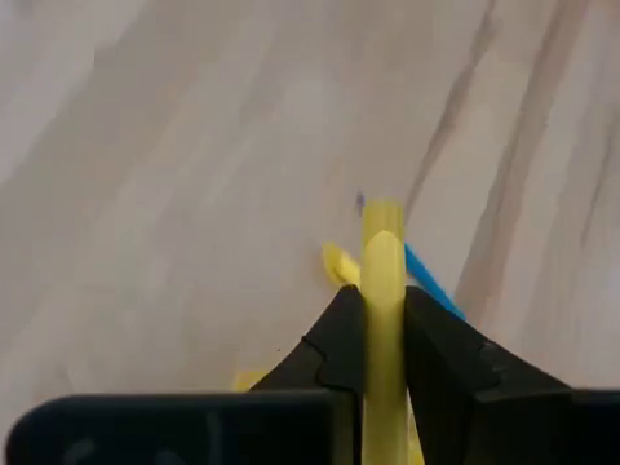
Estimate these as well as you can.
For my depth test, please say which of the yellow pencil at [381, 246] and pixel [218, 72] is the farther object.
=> Pixel [218, 72].
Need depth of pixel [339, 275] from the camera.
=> Approx. 22.0 centimetres.
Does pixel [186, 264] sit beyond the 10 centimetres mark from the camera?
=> Yep.
